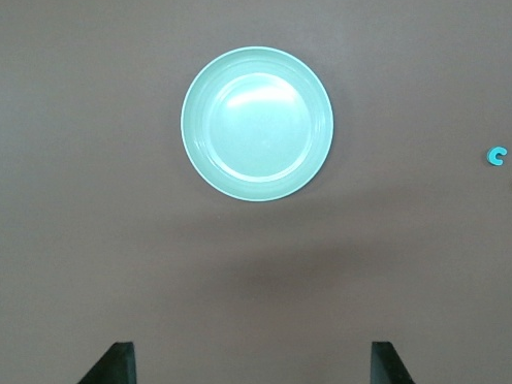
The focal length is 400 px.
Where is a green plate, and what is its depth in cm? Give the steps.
Pixel: (257, 122)
Opposite edges: (257, 46), (257, 200)
Apparent size = 200 - 46 = 154 px
Physical size ≈ 19.9 cm
Depth = focal length · physical size / apparent size = 400 · 19.9 / 154 = 51.7 cm
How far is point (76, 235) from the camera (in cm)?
58.2
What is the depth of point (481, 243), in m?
0.562
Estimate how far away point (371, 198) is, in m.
0.556
